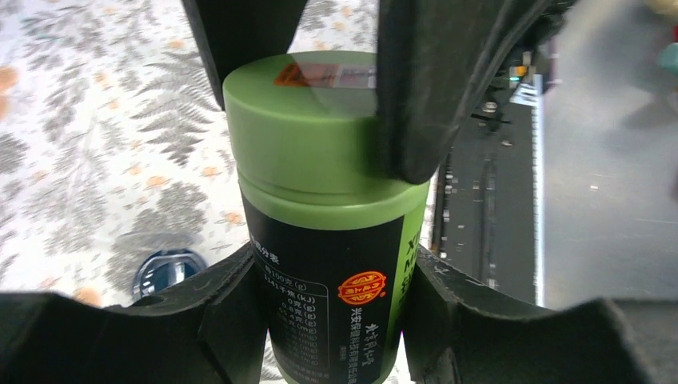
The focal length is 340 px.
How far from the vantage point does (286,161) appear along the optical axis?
0.065m

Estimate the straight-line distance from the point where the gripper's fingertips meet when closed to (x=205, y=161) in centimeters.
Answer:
29.9

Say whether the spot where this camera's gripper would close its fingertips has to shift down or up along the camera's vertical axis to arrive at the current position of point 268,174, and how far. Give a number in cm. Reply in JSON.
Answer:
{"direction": "up", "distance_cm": 2.3}

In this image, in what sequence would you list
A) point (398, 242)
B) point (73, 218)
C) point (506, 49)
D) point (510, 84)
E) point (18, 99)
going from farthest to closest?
point (510, 84), point (18, 99), point (73, 218), point (398, 242), point (506, 49)

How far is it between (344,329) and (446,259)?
0.334 m

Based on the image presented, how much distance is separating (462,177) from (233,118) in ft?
1.334

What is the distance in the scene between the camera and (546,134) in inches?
18.57

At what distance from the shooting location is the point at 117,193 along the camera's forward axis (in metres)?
0.375

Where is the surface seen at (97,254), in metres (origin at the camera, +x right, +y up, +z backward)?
(-0.254, -0.061, -0.355)

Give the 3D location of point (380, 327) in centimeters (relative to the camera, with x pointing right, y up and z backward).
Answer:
(1.2, -3.9, -10.1)

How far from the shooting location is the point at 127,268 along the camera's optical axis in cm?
35.5

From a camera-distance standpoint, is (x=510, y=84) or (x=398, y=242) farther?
(x=510, y=84)

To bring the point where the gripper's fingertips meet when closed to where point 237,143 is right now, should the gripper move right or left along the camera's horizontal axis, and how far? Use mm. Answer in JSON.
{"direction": "left", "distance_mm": 19}

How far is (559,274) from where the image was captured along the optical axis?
416 millimetres

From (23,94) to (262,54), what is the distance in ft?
1.512

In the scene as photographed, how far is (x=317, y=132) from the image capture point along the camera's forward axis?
6.0 cm

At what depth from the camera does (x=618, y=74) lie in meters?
0.522

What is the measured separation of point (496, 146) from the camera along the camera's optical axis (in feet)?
1.485

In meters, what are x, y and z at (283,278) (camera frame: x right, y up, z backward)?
(-0.014, -0.021, -0.087)

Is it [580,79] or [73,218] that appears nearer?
[73,218]

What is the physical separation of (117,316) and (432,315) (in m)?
0.072

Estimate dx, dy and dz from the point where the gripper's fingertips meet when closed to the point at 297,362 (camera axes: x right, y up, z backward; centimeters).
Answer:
(-1.2, -3.4, 4.1)

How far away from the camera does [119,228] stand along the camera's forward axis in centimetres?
36.5

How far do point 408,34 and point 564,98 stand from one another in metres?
0.563

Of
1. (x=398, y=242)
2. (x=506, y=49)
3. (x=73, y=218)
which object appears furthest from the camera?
(x=73, y=218)

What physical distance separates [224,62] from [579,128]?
0.546 m

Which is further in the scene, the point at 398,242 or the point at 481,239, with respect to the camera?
the point at 481,239
